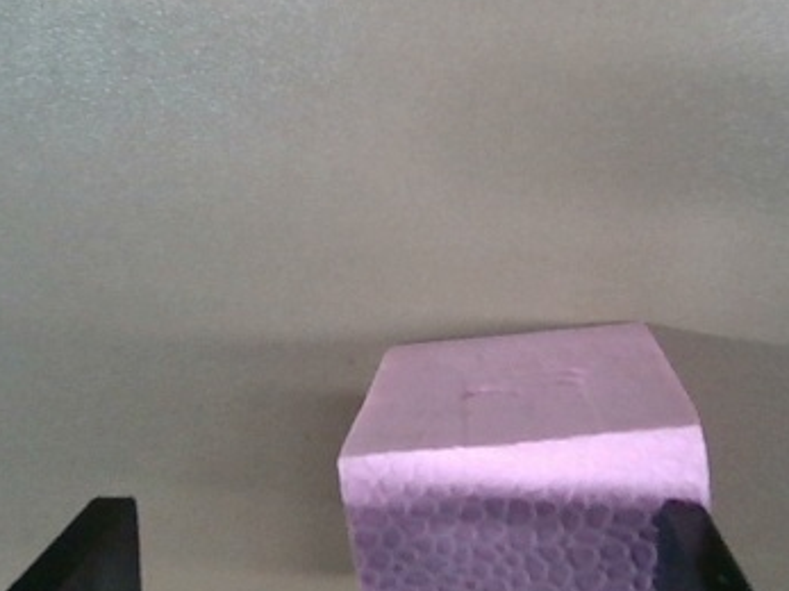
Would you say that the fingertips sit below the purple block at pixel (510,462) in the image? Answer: yes
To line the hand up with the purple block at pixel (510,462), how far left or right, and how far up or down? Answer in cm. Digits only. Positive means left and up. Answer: (-1.9, 2.4)
